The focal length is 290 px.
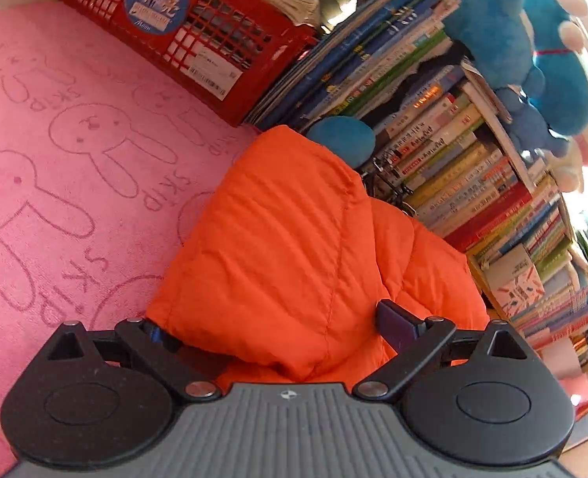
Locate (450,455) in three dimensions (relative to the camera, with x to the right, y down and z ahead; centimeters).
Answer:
(2.9, 3.9, 3.6)

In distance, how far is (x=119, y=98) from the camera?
206 mm

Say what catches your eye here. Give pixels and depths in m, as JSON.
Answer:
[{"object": "red plastic basket", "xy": [195, 37], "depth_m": 0.253}, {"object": "blue ball", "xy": [340, 139], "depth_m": 0.293}, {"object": "pink rabbit-print mat", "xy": [54, 155], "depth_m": 0.138}]

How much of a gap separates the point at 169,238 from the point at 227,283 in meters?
0.088

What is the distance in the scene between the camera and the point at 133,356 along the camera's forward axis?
7.3 centimetres

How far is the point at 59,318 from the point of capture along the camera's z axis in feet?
0.339

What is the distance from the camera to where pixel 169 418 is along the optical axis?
0.156 feet

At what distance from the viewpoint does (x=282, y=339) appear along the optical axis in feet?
0.345

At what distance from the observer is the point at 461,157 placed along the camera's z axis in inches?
13.93

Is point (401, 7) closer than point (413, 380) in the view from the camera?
No

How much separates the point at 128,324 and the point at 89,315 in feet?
0.170

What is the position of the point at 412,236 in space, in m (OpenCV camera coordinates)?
(0.083, -0.002, 0.194)

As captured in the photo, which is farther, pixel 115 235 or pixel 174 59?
pixel 174 59

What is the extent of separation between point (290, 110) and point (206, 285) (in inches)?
10.56

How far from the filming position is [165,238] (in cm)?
17.4

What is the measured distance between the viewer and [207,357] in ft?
0.345

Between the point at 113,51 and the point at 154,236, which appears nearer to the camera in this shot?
the point at 154,236

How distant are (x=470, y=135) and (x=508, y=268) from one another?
0.247 metres
